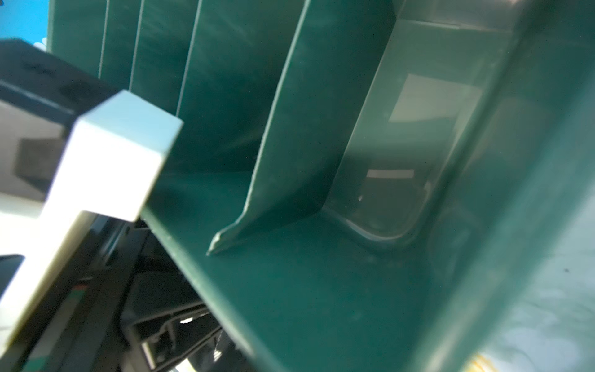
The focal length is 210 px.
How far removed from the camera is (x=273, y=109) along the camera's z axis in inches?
2.46

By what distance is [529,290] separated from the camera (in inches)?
3.44

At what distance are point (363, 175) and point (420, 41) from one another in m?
0.071

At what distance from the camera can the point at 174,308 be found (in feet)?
0.315

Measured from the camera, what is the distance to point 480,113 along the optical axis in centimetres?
9.5

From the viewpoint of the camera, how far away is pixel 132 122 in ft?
0.206

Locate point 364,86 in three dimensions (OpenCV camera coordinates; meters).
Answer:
(0.028, -0.048, 0.113)

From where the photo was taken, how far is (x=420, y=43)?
4.20 inches

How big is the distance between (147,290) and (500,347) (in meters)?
0.160

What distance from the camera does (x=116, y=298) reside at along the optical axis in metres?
0.087

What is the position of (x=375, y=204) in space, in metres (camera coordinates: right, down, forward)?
(0.036, 0.013, 0.121)

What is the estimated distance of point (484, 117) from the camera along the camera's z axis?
0.307 ft

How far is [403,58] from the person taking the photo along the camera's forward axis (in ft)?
0.363

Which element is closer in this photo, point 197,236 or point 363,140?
point 197,236

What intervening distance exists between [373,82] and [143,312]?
6.03 inches

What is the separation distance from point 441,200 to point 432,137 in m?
0.030

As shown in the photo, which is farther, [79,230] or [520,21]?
[520,21]

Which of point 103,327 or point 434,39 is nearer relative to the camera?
point 103,327

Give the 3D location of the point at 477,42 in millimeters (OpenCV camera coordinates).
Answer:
(75, -59, 95)

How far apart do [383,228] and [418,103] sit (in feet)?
0.211
